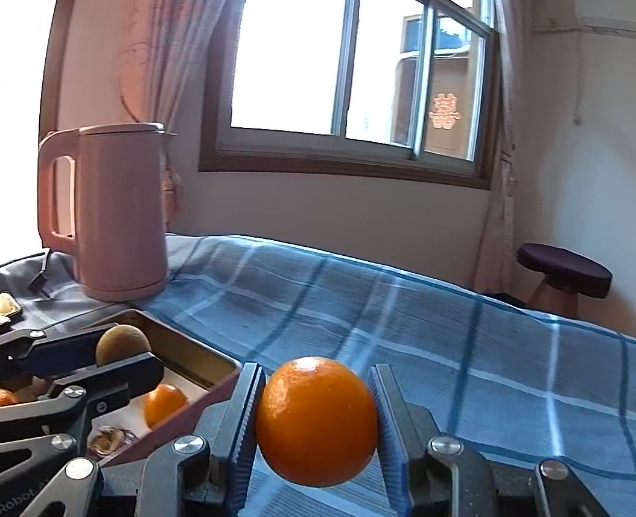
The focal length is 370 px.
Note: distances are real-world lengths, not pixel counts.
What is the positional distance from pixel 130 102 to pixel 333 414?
1.148 meters

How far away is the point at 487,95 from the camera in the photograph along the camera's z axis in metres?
2.015

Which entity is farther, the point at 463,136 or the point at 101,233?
the point at 463,136

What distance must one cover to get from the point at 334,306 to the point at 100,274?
12.09 inches

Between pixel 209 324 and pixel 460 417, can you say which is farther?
pixel 209 324

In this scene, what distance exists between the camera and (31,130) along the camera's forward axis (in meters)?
0.856

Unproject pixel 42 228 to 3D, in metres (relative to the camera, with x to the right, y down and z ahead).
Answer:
(-0.369, -0.046, 0.396)

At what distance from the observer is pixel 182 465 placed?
2.59 inches

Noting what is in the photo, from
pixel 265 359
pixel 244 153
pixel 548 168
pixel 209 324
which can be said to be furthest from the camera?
pixel 548 168

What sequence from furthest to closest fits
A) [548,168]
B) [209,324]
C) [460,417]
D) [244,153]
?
1. [548,168]
2. [244,153]
3. [209,324]
4. [460,417]

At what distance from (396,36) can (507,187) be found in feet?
3.914

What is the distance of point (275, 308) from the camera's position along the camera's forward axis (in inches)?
17.40

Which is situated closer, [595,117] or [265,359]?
[265,359]

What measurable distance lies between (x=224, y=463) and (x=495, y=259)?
248.5 centimetres

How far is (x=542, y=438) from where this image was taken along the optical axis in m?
0.260

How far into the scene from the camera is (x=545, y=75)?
1979mm

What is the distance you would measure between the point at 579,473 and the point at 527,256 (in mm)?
1851

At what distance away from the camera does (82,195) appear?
40.2cm

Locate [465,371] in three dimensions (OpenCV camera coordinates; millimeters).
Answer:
(155, 116, 353)

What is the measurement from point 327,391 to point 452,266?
2.267 metres

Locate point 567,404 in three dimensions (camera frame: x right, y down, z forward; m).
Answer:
(0.265, 0.150, 0.304)

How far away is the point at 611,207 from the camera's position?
1.771 meters

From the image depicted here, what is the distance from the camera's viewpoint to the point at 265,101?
4.412 ft
